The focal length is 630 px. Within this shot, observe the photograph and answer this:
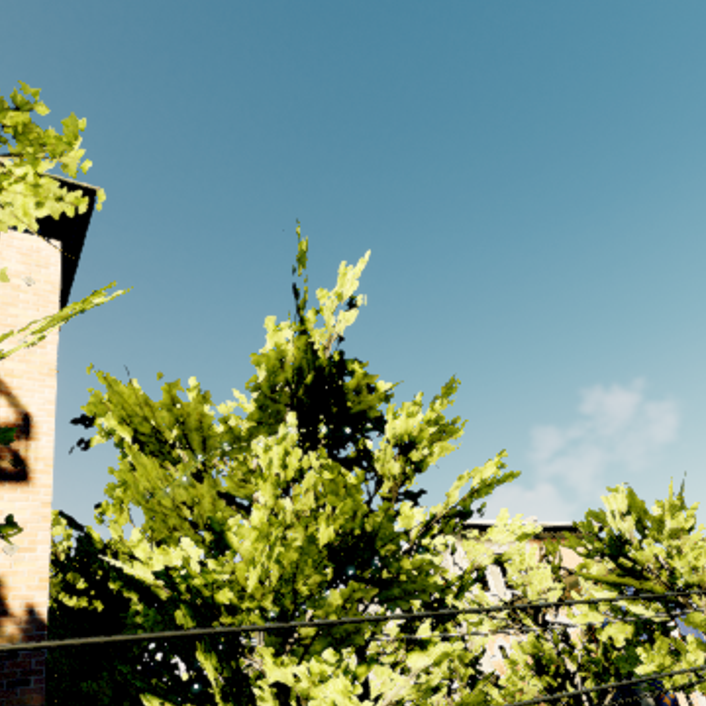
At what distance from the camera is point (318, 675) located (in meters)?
5.23

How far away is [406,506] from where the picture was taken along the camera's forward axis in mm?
8960

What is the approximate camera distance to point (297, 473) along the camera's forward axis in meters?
7.87

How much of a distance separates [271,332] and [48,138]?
3.75 meters

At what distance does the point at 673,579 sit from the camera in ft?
47.7

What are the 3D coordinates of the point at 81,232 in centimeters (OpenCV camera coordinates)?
(-468, -197, 1144)

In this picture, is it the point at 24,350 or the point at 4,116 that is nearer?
the point at 4,116

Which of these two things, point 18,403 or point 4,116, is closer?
point 4,116

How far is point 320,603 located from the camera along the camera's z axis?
260 inches

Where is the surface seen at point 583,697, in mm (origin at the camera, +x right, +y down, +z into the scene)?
(7169, 10763, 17987)

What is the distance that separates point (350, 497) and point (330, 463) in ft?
1.58

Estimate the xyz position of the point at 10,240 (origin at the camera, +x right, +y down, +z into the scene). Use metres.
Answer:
(-5.11, -1.58, 9.94)

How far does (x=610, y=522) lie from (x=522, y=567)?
4.68 meters

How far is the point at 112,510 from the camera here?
881 cm

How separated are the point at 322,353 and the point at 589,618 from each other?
1087 cm

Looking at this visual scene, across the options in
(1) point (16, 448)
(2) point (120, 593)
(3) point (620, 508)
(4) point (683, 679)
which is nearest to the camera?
(1) point (16, 448)

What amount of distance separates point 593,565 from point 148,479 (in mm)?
14882

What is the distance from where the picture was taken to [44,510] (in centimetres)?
769

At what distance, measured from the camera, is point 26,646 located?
2.38 meters

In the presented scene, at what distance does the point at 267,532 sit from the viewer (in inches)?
252

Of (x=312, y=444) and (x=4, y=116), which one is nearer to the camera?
(x=4, y=116)

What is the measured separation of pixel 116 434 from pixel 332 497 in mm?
2862

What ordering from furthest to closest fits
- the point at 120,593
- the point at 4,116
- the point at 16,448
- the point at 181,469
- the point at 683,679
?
the point at 683,679 → the point at 120,593 → the point at 16,448 → the point at 181,469 → the point at 4,116
